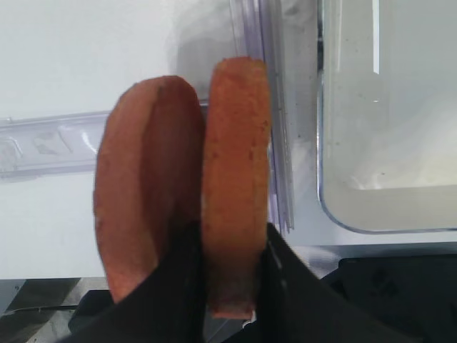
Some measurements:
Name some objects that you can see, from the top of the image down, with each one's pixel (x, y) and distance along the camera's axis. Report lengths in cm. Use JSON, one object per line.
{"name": "clear plastic strip", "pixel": [262, 32], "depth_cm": 15.5}
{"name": "clear plastic tray", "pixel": [388, 136], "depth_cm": 17.7}
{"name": "clear plastic tray", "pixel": [31, 148], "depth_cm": 20.1}

